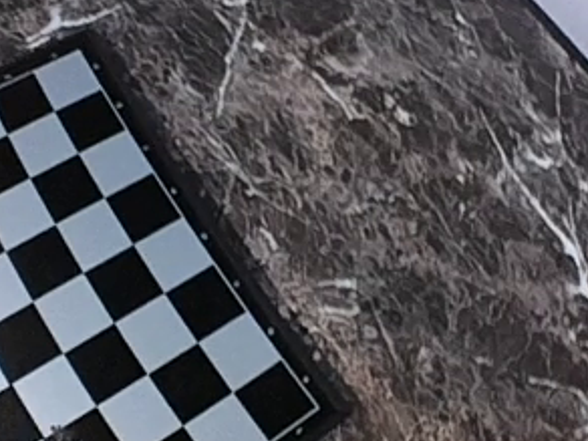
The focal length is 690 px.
[request] Please report the distance between the lens and pixel column 164, row 401. (Unit: cm)
[reply] 34.3 centimeters.
[request] Pixel column 129, row 61 is how far from the camera, in cm?
[reply] 43.2 centimeters.
[request] Is pixel column 568, row 39 farther from the camera than pixel column 71, row 83, or is it the other way around?
[reply] Pixel column 568, row 39.
[request] Give me the depth of pixel column 327, row 288. (Unit: cm)
[reply] 40.3 centimeters.
[request] How far from the camera would you say pixel column 411, row 212 is, in cm?
[reply] 43.4 centimeters.
[request] From the camera's point of view, is pixel column 454, row 200 more than 20 centimeters away?
[reply] Yep.
